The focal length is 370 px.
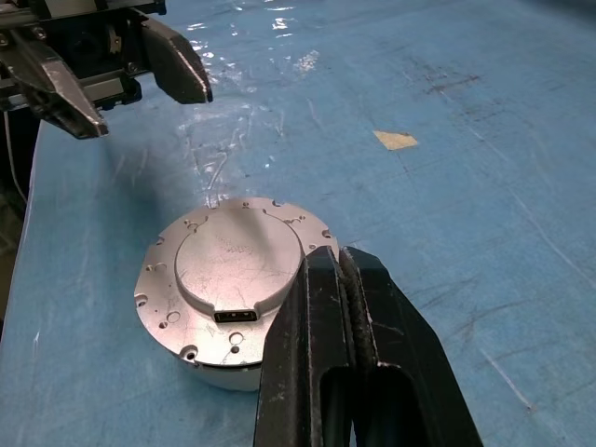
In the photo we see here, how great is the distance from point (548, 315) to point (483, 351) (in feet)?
0.13

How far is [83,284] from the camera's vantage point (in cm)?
21.0

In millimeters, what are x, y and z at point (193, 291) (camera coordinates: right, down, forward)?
(-41, 27, 150)

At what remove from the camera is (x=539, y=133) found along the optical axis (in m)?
0.27

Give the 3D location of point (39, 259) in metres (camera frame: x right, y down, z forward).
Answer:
(-0.157, 0.022, 0.225)

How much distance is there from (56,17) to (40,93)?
0.04 meters

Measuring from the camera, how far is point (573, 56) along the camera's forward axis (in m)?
0.34

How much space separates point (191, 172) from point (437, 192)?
17.4cm

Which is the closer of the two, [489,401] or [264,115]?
[489,401]

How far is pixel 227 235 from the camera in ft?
0.54

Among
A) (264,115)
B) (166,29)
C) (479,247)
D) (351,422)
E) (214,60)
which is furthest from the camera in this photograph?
(214,60)

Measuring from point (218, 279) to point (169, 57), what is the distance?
103 millimetres

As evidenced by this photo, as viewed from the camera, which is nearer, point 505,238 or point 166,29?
point 166,29

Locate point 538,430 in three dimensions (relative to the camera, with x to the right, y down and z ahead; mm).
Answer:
(98, 83, 146)

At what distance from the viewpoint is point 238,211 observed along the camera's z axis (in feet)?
0.57

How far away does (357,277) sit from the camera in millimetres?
77

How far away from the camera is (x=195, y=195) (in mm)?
257

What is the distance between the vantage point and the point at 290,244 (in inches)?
6.22

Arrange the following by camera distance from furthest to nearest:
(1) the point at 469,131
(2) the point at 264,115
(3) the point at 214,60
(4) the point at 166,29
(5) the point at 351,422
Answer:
(3) the point at 214,60 → (2) the point at 264,115 → (1) the point at 469,131 → (4) the point at 166,29 → (5) the point at 351,422

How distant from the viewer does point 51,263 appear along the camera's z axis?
0.22m

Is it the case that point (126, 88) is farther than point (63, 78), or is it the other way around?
point (126, 88)

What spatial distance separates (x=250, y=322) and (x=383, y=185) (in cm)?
14.4

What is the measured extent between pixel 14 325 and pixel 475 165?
298 millimetres
